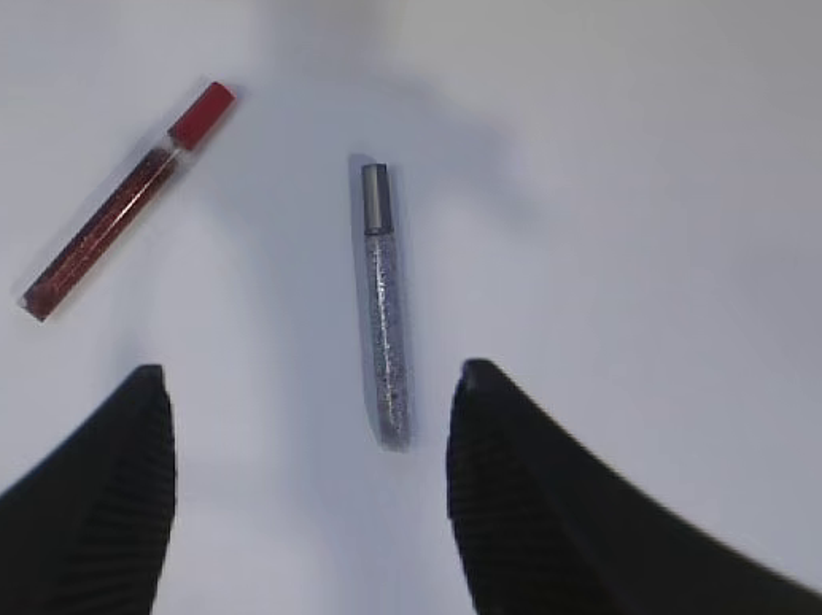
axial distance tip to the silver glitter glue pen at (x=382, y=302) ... 20.6 centimeters.
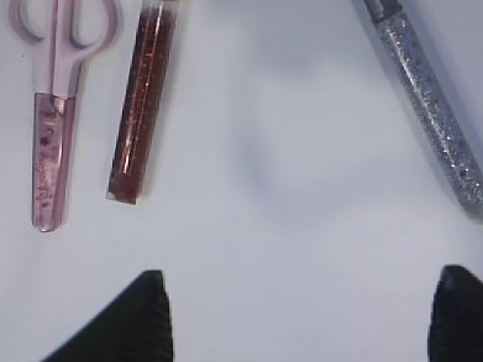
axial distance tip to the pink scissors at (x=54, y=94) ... 17.7 centimeters.
